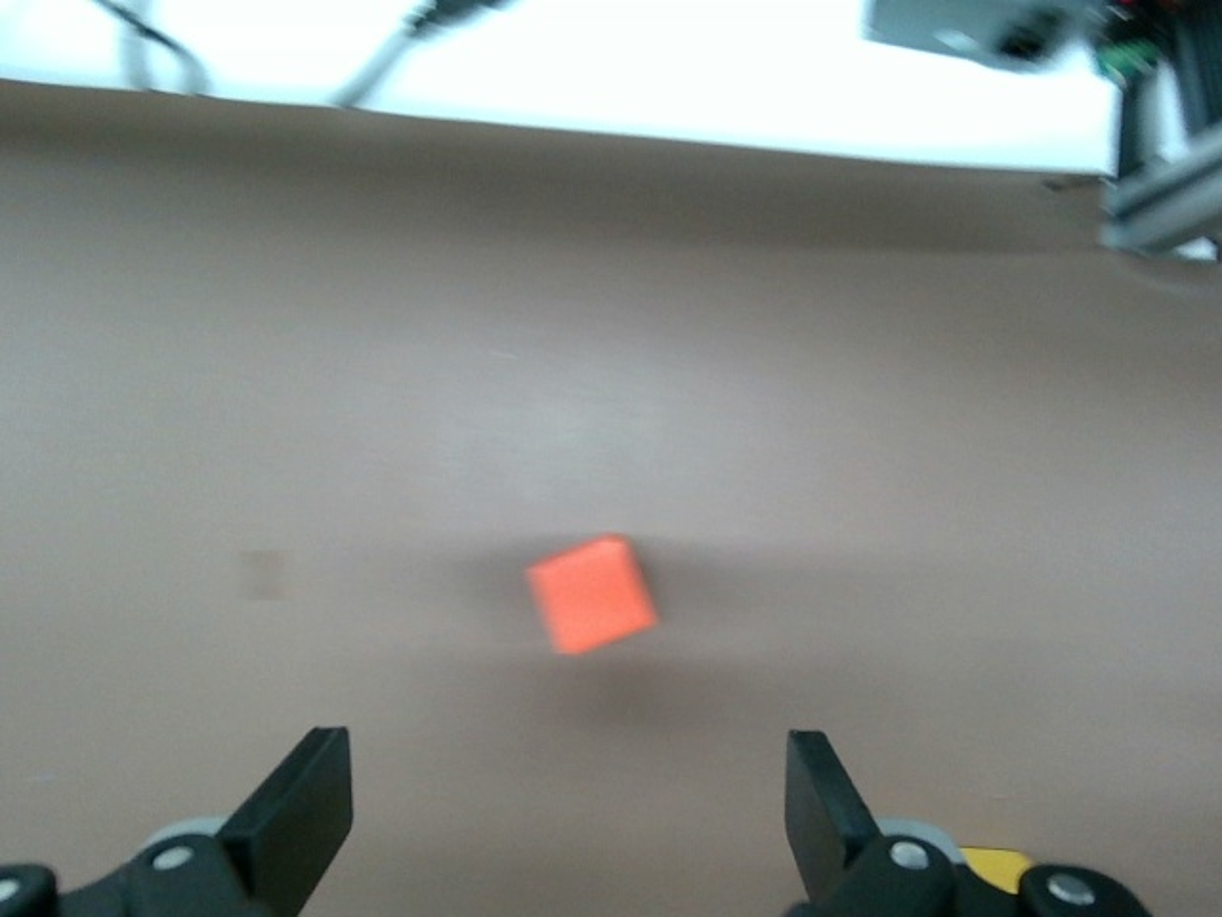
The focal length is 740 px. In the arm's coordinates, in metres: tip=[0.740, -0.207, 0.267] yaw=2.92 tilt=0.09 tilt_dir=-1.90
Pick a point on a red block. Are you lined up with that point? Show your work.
Red block: pixel (592, 597)
Where the gripper would land: (595, 581)
Offset right in the picture: about -0.002 m
Offset up in the picture: about -0.009 m
Picture right, in the arm's axes = (cos(yaw), sin(yaw)) = (cos(2.92), sin(2.92)) = (-0.976, 0.220)
Picture up, in the arm's axes = (-sin(yaw), cos(yaw)) = (-0.220, -0.976)
Move = offset right * picture right + offset up * picture up = -0.002 * (-0.976, 0.220) + (-0.009) * (-0.220, -0.976) = (0.004, 0.008) m
Goal = tip + move = (0.740, -0.207) + (0.004, 0.008) = (0.744, -0.199) m
Distance to move = sqrt(0.004^2 + 0.008^2) = 0.009 m
Lined up (within 0.02 m)? 0.009 < 0.02, so yes
